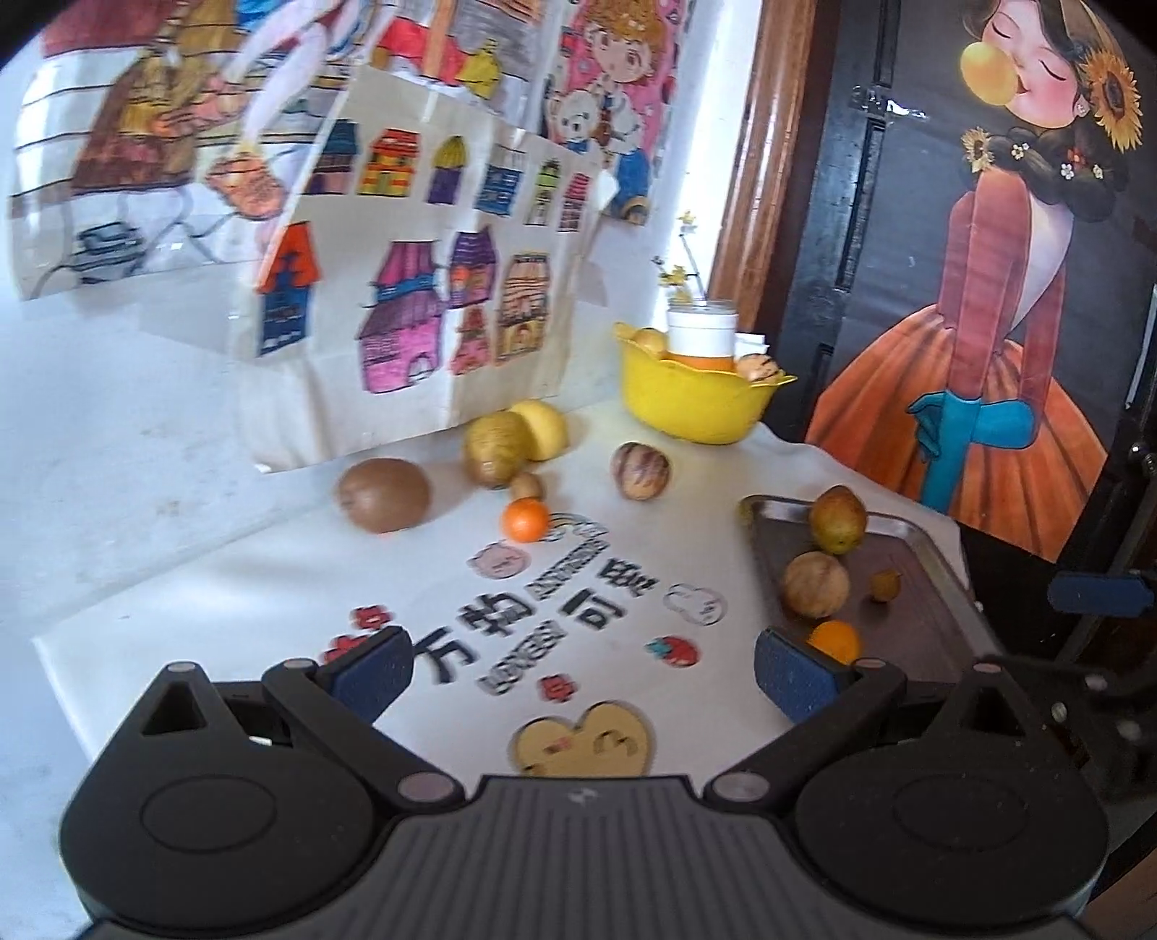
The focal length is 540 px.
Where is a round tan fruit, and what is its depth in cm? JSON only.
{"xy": [817, 586], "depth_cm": 33.2}
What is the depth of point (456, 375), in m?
0.413
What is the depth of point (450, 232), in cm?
34.6
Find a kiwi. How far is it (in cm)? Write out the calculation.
Position in the image: (383, 494)
Endpoints: (383, 458), (383, 533)
Apparent size = 533 - 458 = 75 px
Actual size ≈ 4.8 cm
Depth = focal length · actual size / apparent size = 540 · 4.8 / 75 = 34.6 cm
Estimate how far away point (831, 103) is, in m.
0.638
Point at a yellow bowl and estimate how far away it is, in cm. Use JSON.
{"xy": [701, 406], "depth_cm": 55.2}
